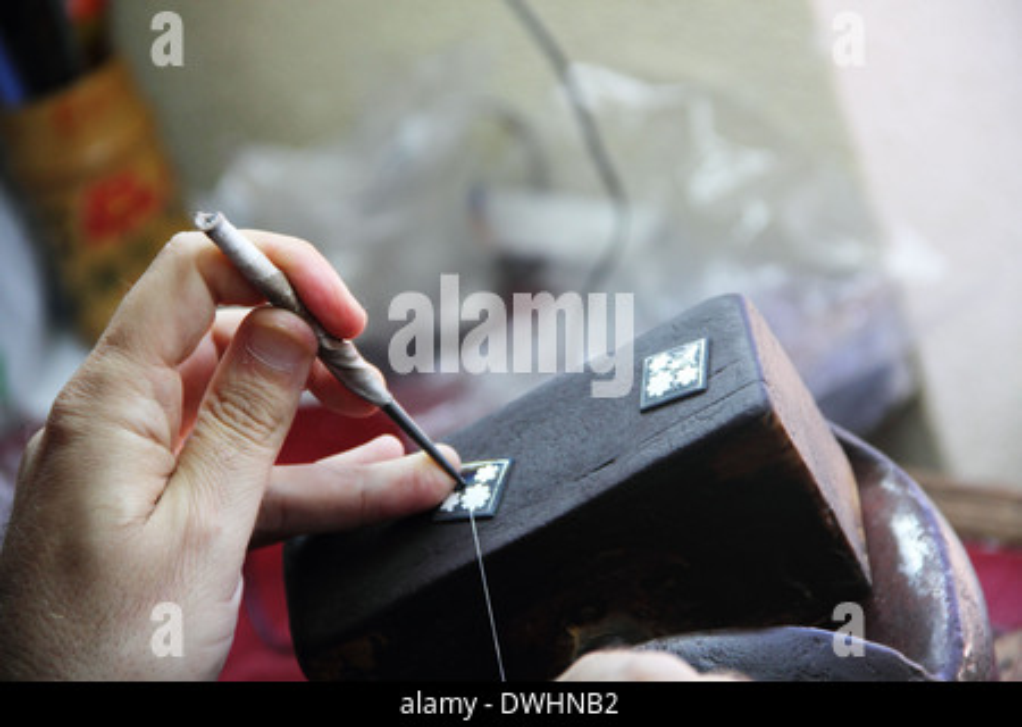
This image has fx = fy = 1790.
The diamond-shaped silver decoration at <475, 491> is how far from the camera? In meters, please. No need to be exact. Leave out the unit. 0.51
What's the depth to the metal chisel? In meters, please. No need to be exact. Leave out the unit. 0.49
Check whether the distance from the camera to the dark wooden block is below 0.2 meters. No
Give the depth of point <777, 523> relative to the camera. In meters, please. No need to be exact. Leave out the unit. 0.47
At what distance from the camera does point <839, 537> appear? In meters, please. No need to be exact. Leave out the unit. 0.47
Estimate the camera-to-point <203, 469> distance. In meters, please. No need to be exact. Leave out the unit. 0.47
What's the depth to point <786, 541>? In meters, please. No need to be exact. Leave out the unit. 0.47
